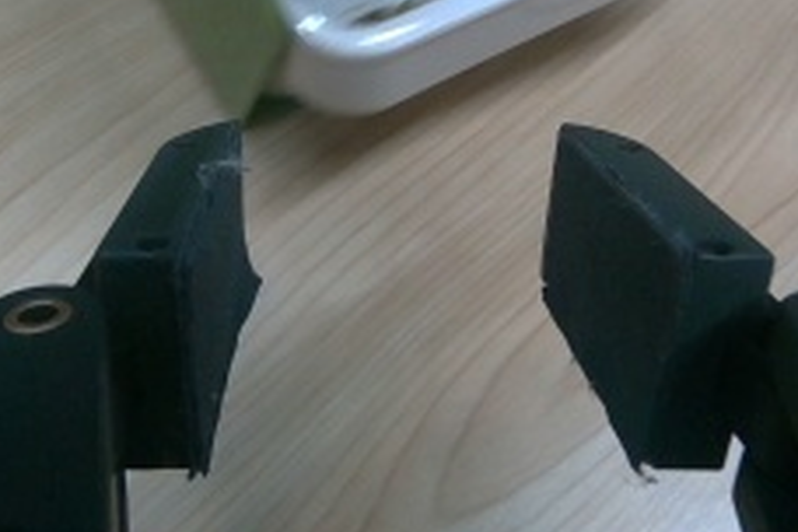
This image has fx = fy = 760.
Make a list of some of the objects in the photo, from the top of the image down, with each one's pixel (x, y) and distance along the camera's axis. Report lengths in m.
1. black plastic part: [649, 281]; 0.096 m
2. black plastic part: [176, 281]; 0.090 m

